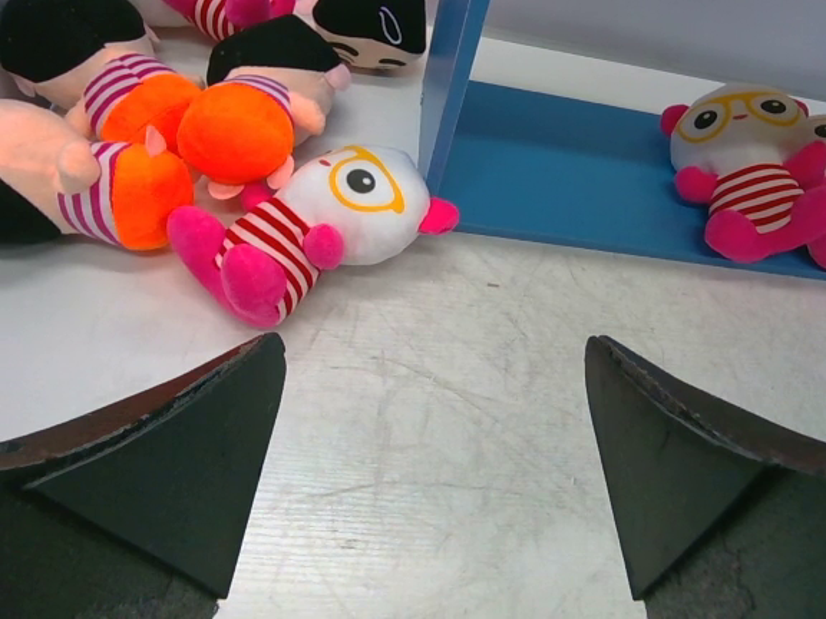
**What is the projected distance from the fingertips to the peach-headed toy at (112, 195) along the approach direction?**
0.193 meters.

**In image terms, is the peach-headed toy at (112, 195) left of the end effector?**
Yes.

